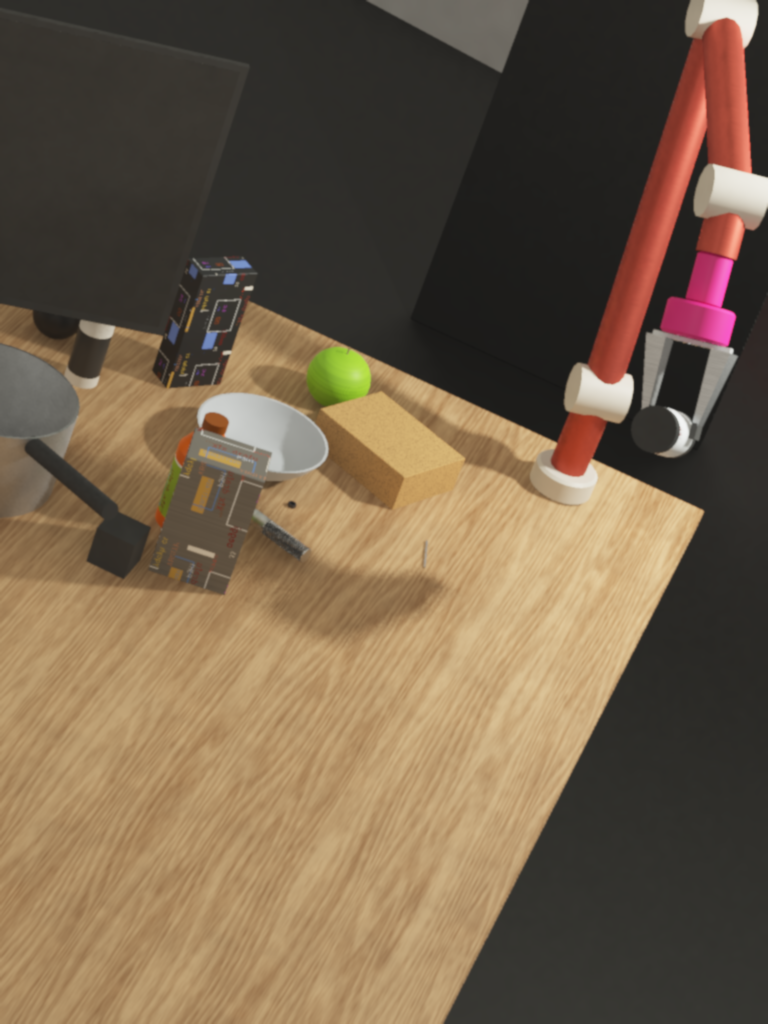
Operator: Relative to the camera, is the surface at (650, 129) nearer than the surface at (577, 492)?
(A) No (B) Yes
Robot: (A) No
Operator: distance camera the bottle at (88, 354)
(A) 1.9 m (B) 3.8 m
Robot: (B) 3.8 m
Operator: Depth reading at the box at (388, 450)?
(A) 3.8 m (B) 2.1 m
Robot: (A) 3.8 m
